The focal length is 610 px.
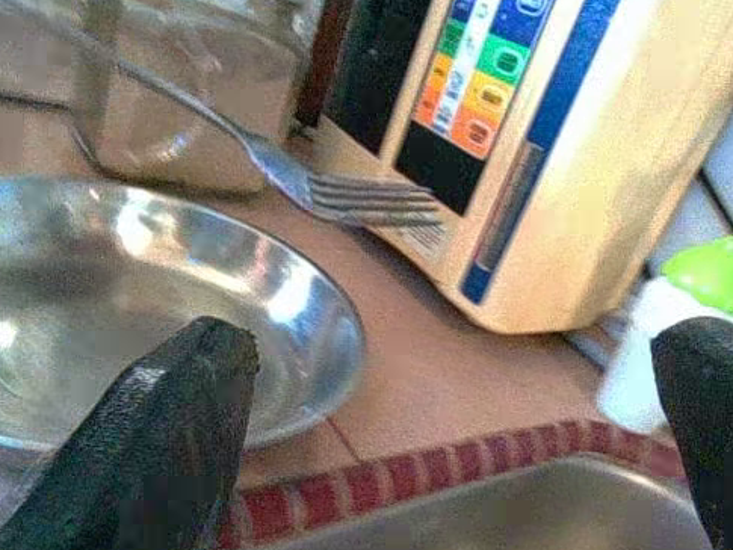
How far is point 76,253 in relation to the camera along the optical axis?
0.906 ft

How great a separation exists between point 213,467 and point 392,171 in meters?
0.305

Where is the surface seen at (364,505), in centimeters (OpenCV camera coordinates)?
(-0.1, 8.5, 22.0)

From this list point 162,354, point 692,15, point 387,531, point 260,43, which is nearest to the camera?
point 162,354

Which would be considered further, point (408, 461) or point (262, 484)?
point (408, 461)

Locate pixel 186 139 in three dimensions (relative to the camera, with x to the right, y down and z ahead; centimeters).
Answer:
(-10.4, -7.8, 36.2)

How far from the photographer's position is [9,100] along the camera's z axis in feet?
1.452

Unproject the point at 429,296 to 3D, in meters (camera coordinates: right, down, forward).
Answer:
(0.039, 0.014, 0.374)

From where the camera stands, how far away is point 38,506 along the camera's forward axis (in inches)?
2.27

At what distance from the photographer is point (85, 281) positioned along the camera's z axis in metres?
0.268

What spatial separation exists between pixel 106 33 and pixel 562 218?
0.890 ft

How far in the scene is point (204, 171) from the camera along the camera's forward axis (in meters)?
0.376

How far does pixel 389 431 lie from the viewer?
252mm

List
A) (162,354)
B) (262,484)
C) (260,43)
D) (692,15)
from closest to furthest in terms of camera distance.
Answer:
(162,354)
(262,484)
(692,15)
(260,43)

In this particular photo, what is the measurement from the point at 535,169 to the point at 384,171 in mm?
112

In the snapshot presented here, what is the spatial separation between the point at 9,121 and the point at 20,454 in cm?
32.0

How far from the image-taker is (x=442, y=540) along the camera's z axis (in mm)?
258

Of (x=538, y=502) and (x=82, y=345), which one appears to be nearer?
(x=82, y=345)

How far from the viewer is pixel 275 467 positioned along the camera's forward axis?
0.214 metres

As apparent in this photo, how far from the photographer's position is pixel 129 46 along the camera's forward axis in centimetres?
33.8

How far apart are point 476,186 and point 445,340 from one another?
8.6 centimetres

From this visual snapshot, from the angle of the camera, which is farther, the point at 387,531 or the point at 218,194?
the point at 218,194

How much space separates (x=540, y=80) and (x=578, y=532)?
225 millimetres
